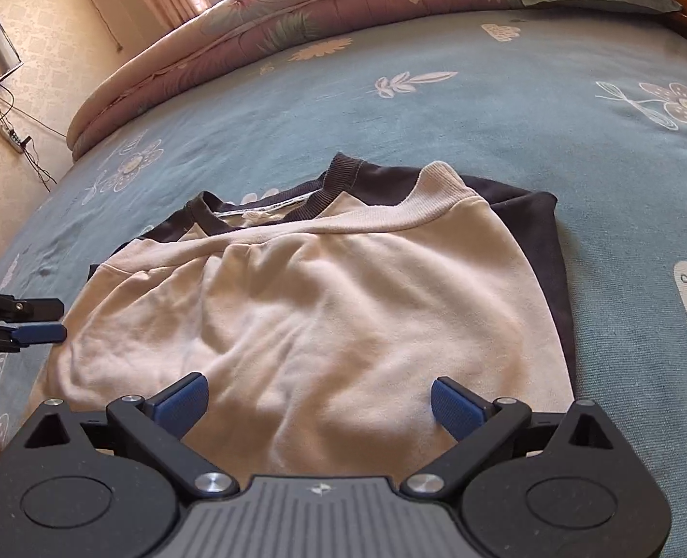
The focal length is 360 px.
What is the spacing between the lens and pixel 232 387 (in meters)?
0.18

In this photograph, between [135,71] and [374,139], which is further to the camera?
[135,71]

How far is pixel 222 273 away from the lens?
0.797ft

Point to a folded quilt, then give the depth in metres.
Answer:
(284, 17), 0.755 metres

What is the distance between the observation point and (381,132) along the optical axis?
35.9cm

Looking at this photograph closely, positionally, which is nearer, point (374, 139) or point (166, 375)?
point (166, 375)

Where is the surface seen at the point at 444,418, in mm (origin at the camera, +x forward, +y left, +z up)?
(118, -36, -49)

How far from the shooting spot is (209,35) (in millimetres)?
804

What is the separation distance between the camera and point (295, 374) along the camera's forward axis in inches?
6.97

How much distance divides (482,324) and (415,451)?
0.228ft

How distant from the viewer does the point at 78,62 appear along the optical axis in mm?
1507

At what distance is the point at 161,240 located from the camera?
0.35 meters

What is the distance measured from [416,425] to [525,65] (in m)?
0.47

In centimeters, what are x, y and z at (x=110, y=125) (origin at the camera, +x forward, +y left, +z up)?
(103.5, 84.3, 58.1)

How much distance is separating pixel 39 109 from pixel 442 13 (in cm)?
203.3

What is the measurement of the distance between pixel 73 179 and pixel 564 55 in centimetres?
124.4

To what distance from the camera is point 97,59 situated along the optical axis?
5.405 feet

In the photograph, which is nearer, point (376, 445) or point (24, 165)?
point (376, 445)

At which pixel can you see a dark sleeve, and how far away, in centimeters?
(540,234), 20.1 centimeters
